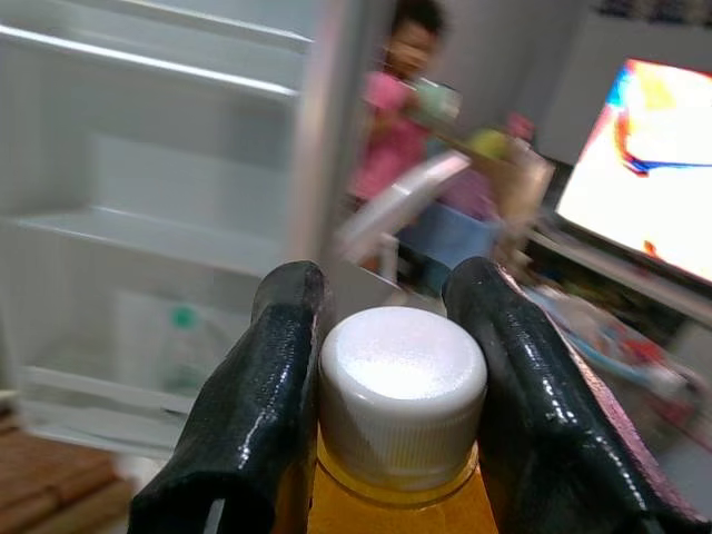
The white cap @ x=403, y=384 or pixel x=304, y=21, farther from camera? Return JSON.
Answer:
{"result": "pixel x=304, y=21"}
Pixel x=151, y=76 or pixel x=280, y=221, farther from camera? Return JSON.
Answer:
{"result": "pixel x=280, y=221"}
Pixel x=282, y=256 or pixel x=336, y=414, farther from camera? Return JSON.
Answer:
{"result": "pixel x=282, y=256"}
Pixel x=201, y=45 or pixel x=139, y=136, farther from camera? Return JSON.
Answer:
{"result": "pixel x=139, y=136"}
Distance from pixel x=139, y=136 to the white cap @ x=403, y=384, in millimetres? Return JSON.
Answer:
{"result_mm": 562}
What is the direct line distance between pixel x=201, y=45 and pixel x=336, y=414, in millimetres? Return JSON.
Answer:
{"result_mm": 458}
